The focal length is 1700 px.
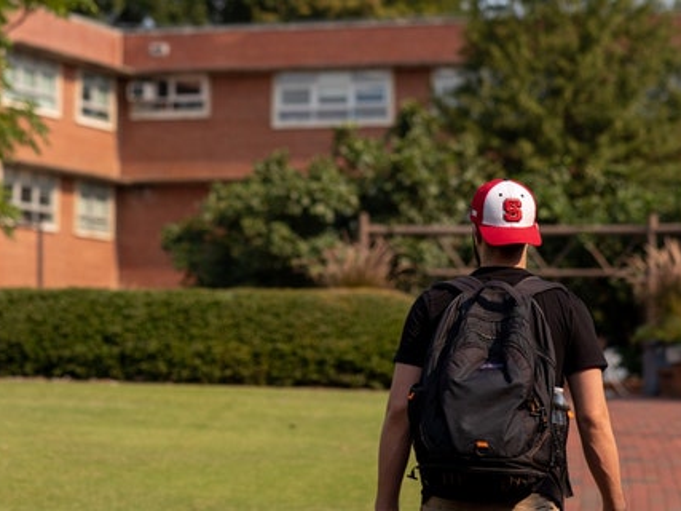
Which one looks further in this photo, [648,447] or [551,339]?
[648,447]

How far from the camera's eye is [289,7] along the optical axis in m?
56.9

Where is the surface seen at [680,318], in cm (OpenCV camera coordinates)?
(485, 90, 2431)

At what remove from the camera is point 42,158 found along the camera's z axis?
42090 millimetres

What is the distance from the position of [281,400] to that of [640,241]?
1180 centimetres

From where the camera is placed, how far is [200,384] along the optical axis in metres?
22.7

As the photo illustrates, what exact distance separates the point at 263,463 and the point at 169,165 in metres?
32.9

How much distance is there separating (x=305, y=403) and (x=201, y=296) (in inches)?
173

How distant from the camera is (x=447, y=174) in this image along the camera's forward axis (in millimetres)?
33251

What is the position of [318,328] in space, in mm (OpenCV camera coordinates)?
(-294, 956, 22437)

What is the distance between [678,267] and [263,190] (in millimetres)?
10329

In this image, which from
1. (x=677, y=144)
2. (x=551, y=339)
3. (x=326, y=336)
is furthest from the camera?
(x=677, y=144)

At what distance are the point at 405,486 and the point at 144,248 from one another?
34451 millimetres

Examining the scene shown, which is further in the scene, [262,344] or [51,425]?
[262,344]

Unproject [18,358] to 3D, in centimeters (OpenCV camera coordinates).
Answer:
(-431, 138, 2278)

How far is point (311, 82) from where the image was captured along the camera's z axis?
4450cm

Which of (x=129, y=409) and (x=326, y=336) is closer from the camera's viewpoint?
(x=129, y=409)

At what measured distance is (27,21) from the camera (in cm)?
4115

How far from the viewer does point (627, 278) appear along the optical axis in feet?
88.1

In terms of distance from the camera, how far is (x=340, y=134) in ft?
112

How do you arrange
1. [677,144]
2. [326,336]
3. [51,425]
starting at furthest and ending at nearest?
[677,144] → [326,336] → [51,425]

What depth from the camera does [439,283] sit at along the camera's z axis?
15.0ft

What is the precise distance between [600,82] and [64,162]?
13.6m
